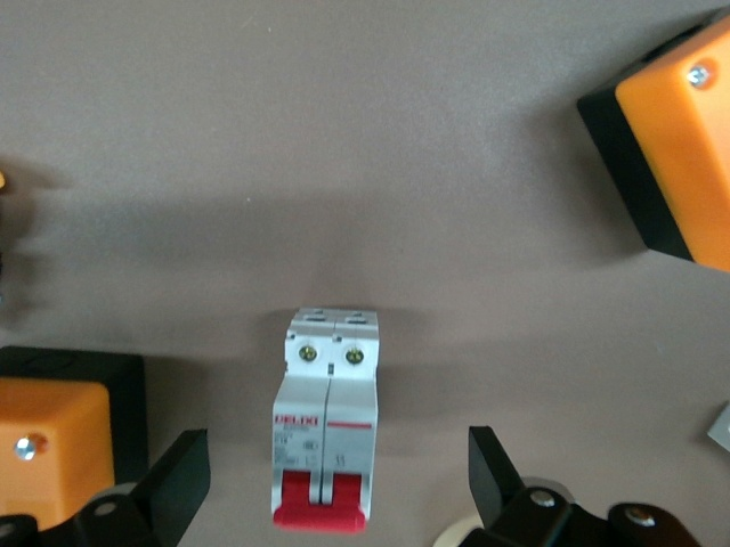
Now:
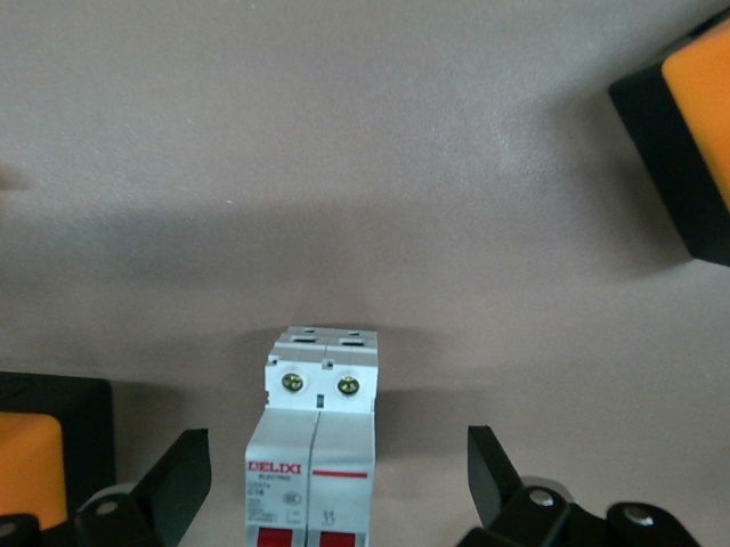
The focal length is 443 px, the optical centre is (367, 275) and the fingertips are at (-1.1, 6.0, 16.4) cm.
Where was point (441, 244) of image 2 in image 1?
[433, 236]
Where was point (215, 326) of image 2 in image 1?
[235, 308]
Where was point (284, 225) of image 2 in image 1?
[296, 220]
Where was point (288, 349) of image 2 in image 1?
[302, 326]
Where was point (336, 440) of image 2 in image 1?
[345, 400]
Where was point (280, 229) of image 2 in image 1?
[292, 223]
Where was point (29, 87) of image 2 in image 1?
[72, 98]
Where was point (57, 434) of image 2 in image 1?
[105, 398]
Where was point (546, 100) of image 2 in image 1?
[523, 112]
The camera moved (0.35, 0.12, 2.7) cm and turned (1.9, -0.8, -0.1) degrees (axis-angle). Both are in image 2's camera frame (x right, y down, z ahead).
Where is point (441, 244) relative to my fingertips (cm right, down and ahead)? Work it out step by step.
In image 1: (433, 236)
Lens distortion: small
Without the rotation = (433, 236) rotated by (-1.9, 0.8, 0.1) degrees = (439, 251)
Disparity in y = 251 - 244 = 7 px, too small to triangulate
Depth ≈ 17.2 cm
Right of the camera = (x - centre x) * depth / focal length = (441 - 367) * 17.2 / 443 = 2.9 cm
Down from the camera = (y - centre y) * depth / focal length = (244 - 275) * 17.2 / 443 = -1.2 cm
From the fingertips = (right, down, depth) - fingertips = (2.9, -1.2, 17.2) - (-1.1, 6.0, 16.4) = (4.0, -7.2, 0.8) cm
Between the fingers? no
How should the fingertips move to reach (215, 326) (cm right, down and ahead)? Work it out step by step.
In image 1: (235, 308)
Lens distortion: small
Without the rotation = (235, 308) rotated by (-1.9, 0.8, 0.1) degrees = (241, 322)
Disparity in x = 241 - 215 = 26 px
Pixels from centre = 241 - 367 = -126 px
Depth = (focal length * move right - pixels from centre * move ahead) / disparity = (443 * 0.35 - (-126) * 2.7) / 26 = (155.05 - (-340.2)) / 26 = 495.25 / 26 = 19.0 cm
Right of the camera = (x - centre x) * depth / focal length = (215 - 367) * 19.0 / 443 = -6.5 cm
Down from the camera = (y - centre y) * depth / focal length = (326 - 275) * 19.0 / 443 = 2.2 cm
From the fingertips = (right, down, depth) - fingertips = (-6.5, 2.2, 19.0) - (-1.1, 6.0, 16.4) = (-5.4, -3.8, 2.6) cm
Between the fingers? no
